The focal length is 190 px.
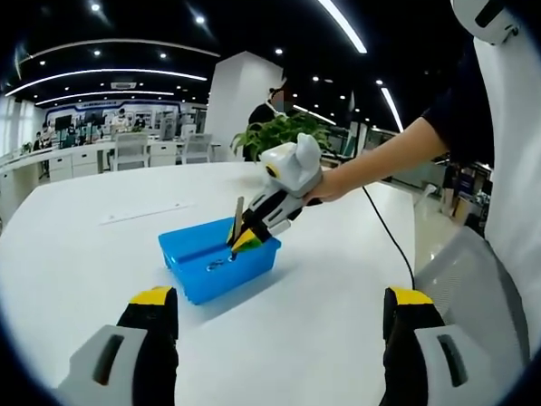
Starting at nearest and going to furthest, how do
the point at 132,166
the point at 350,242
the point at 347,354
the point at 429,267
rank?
the point at 347,354 → the point at 429,267 → the point at 350,242 → the point at 132,166

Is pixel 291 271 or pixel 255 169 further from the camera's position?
pixel 255 169

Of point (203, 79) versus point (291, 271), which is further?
point (203, 79)

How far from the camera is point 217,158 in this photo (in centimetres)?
320.9

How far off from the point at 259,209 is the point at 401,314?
263 mm

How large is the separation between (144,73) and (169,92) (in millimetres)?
1166

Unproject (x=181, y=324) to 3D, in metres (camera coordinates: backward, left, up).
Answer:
(-0.178, 0.109, -0.146)

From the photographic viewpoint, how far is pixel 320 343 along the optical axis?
0.179m

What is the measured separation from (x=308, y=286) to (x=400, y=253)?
12.04 inches

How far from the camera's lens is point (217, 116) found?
10.886 feet

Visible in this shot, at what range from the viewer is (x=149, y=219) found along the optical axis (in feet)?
1.309

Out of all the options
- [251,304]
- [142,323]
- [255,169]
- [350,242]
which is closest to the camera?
[142,323]

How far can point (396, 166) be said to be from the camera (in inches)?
9.92

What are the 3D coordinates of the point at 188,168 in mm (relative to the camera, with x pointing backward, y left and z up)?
(-983, 459, 193)

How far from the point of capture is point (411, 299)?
7.2 cm

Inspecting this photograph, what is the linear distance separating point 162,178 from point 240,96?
285.0 cm

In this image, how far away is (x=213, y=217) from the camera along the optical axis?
1.541 feet

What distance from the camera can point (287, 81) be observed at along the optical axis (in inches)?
144.01

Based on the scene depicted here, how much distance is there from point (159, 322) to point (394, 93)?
4.890 meters

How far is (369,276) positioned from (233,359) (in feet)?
0.930

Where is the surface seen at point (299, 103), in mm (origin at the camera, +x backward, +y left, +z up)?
(-4730, -772, 2736)

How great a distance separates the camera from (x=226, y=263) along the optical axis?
309mm

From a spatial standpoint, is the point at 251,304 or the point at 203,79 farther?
the point at 203,79
